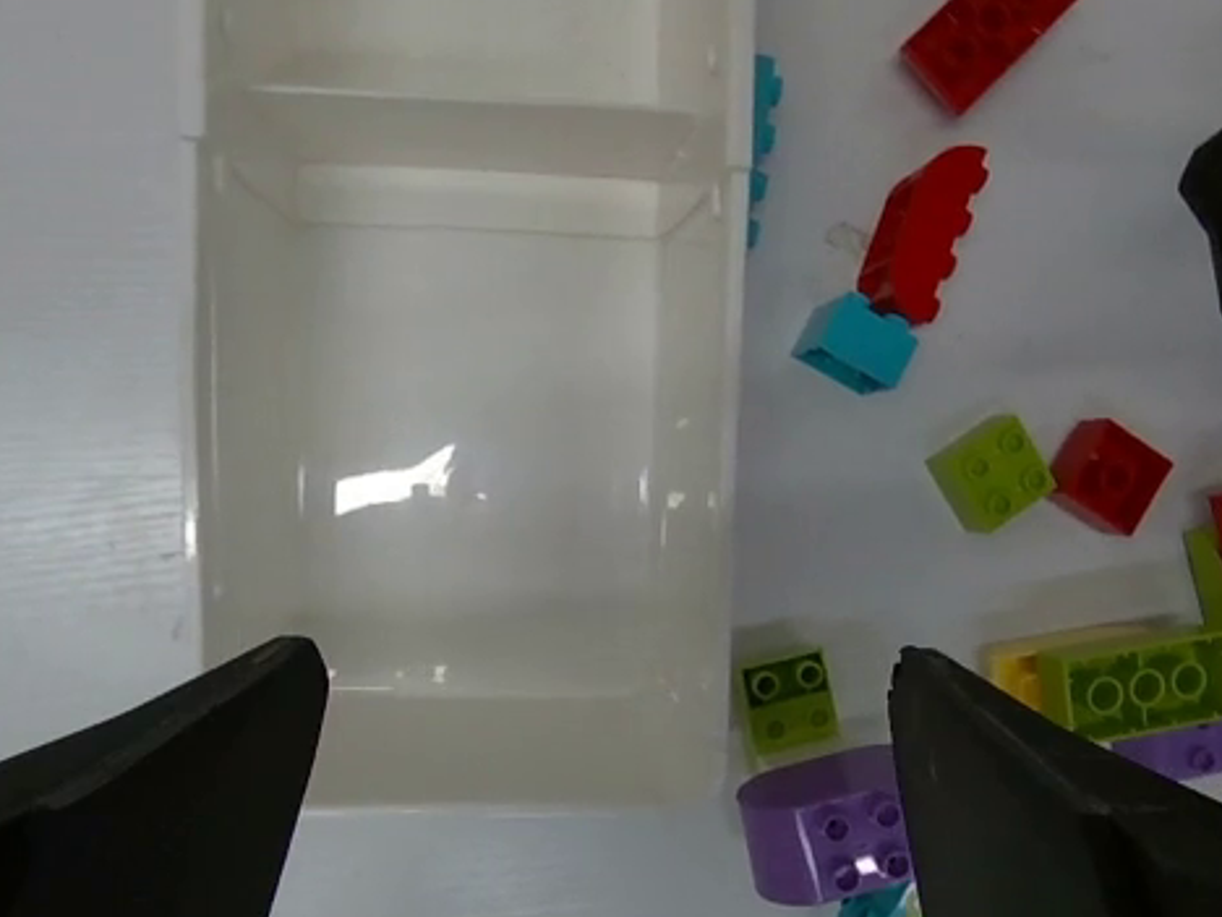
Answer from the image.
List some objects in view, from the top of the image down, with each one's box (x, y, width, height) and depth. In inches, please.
- blue toy block: [752, 55, 31, 110]; 13.2 in
- red toy block: [856, 146, 134, 178]; 13.5 in
- blue toy block: [794, 293, 122, 101]; 13.6 in
- green toy block: [927, 413, 128, 120]; 14.4 in
- red toy block: [1052, 418, 120, 118]; 14.7 in
- green toy block: [739, 651, 99, 109]; 14.3 in
- purple toy block: [736, 745, 175, 162]; 12.1 in

